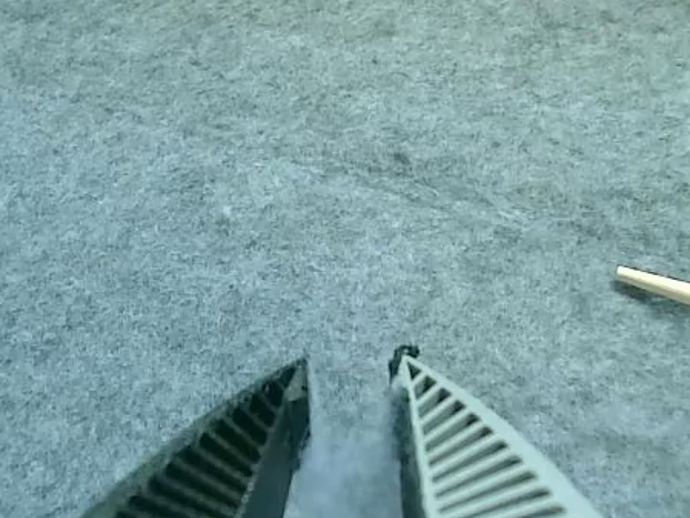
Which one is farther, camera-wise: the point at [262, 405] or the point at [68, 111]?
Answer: The point at [68, 111].
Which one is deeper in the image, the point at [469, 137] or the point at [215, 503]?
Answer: The point at [469, 137].
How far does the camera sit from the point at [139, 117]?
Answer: 0.269 meters.
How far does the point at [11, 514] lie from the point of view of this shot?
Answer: 0.191 meters.
